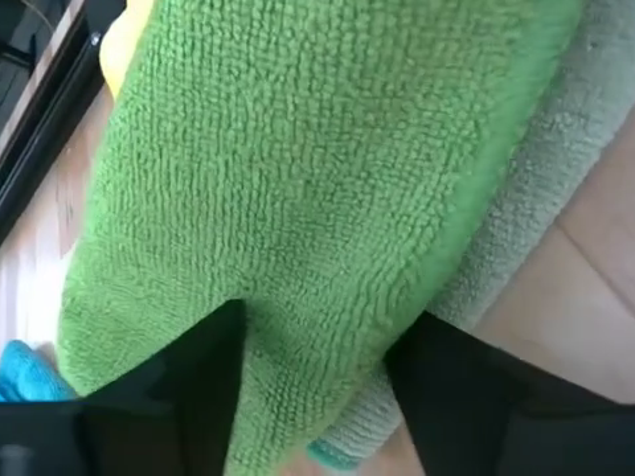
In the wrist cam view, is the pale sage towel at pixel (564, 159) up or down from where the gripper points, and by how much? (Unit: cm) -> 4.0 centimetres up
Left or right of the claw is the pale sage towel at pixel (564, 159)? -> right
